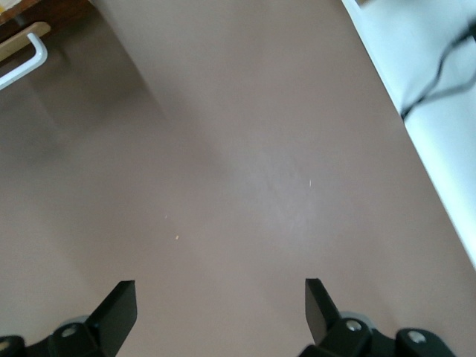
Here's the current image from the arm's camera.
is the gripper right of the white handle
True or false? True.
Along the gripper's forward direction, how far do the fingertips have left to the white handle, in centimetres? 23
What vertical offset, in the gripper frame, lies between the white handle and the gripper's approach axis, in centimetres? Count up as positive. +19
